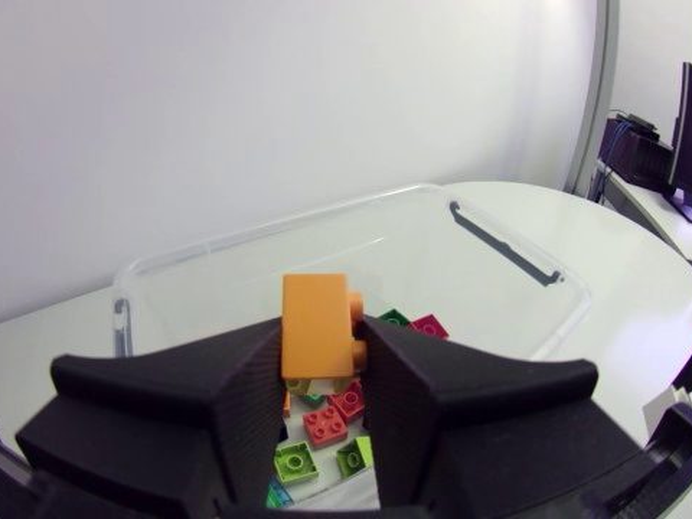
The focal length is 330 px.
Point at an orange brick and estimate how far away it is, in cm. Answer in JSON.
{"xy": [319, 326], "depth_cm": 8.8}
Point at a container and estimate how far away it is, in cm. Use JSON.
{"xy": [511, 267], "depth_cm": 23.3}
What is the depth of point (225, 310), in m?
0.240
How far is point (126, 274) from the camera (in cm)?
18.5
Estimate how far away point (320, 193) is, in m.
0.576
